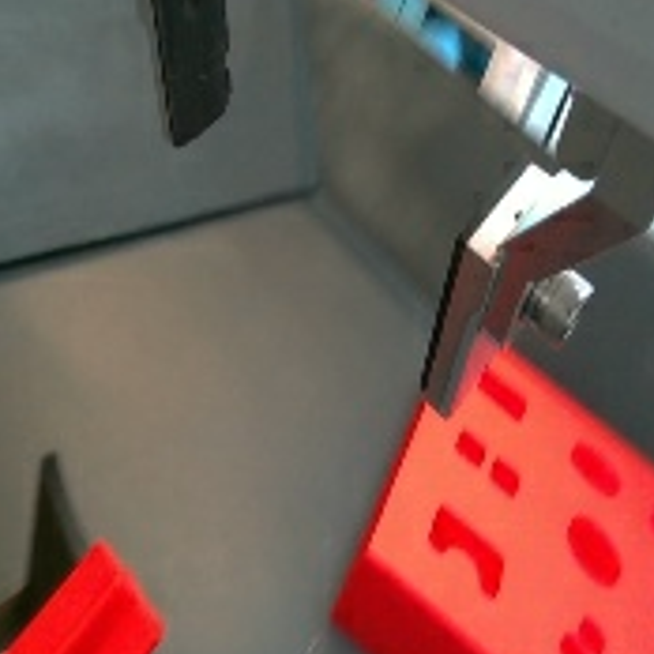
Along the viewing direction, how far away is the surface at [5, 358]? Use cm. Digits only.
32.8
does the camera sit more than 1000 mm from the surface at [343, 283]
No
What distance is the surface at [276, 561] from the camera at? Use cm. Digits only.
32.9
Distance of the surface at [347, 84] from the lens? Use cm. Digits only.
60.5
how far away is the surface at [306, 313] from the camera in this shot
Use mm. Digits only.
486
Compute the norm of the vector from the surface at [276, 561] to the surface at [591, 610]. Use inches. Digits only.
7.1
